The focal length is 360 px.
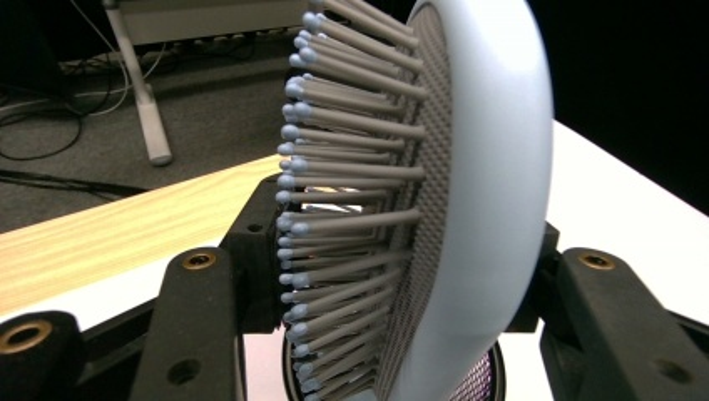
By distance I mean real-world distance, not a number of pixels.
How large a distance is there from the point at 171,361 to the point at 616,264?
0.08 metres

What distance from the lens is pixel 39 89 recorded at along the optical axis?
121.6cm

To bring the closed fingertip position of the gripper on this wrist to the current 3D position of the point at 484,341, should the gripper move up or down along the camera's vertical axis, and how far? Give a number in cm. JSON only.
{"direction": "down", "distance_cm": 2.4}

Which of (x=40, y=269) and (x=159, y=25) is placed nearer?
(x=40, y=269)

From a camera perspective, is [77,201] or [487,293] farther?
[77,201]

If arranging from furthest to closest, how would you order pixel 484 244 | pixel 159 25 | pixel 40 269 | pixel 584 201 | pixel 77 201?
1. pixel 159 25
2. pixel 77 201
3. pixel 584 201
4. pixel 40 269
5. pixel 484 244

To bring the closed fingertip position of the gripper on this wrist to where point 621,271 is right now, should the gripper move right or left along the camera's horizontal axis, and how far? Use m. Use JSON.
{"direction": "right", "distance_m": 0.044}

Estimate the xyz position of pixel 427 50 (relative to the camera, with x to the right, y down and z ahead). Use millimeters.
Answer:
(14, -28, 67)

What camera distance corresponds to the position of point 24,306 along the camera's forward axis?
25.7 centimetres

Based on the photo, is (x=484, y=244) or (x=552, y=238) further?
(x=552, y=238)

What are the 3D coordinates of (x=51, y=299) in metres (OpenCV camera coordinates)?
(-0.208, 0.068, 0.247)

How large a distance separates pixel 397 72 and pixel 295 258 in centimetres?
4.4

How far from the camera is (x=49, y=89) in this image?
3.974 feet

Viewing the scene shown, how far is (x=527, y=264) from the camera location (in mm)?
59

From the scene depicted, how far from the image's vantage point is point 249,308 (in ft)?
0.28

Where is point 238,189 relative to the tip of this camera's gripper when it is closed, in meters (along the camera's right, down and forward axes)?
(-0.124, -0.013, 0.246)

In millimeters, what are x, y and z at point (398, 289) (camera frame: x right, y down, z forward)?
(9, 19, 76)

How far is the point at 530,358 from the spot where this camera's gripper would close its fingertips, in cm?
20.7

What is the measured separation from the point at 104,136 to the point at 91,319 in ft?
4.43

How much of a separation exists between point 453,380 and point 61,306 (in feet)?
0.92

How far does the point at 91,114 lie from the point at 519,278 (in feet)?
5.69

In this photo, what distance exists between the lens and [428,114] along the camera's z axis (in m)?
0.07

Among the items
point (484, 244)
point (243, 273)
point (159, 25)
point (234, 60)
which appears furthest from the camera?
point (234, 60)

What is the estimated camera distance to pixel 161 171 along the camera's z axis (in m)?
1.23

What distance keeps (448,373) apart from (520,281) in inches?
1.00

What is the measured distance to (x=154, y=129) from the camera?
1.31 metres

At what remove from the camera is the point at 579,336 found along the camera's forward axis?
0.07 meters
